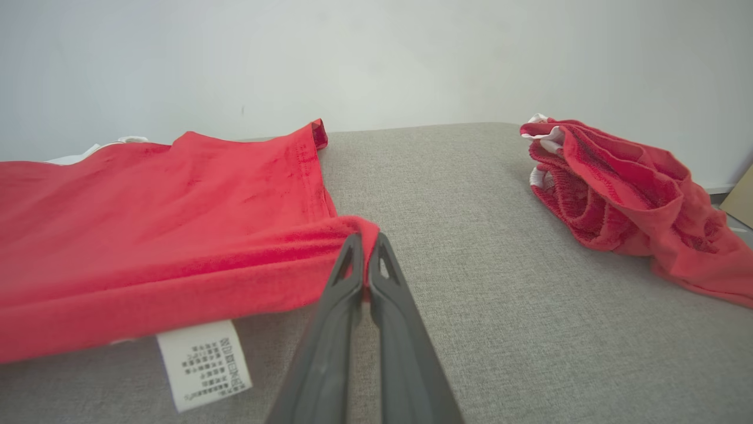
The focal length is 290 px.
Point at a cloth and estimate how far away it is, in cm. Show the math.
Position in the image: (613, 183)
Edges: (621, 253), (664, 150)
Span in the image = sqrt((664 - 621)**2 + (253 - 150)**2) = 112 px
Real span ~ 7.0 cm
Depth = focal length * real span / span in the image = 290 * 7.0 / 112 = 18.1 cm
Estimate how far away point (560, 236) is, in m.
0.217
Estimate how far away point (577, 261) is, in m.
0.197
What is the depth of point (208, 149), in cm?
28.9
